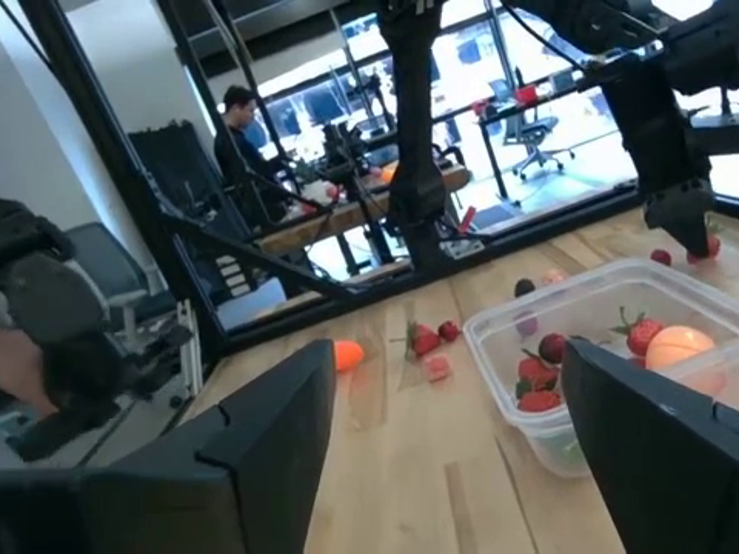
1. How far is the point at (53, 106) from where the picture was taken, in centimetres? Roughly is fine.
About 341 cm from the camera.
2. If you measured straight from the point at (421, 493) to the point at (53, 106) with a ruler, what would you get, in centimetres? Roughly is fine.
roughly 389 cm
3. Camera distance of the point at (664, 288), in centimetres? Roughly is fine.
Estimated at 37 cm.
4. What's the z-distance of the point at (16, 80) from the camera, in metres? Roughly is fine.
Roughly 3.28 m from the viewpoint.
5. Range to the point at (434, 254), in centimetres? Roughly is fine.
Approximately 77 cm.
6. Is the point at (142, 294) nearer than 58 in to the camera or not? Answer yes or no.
No
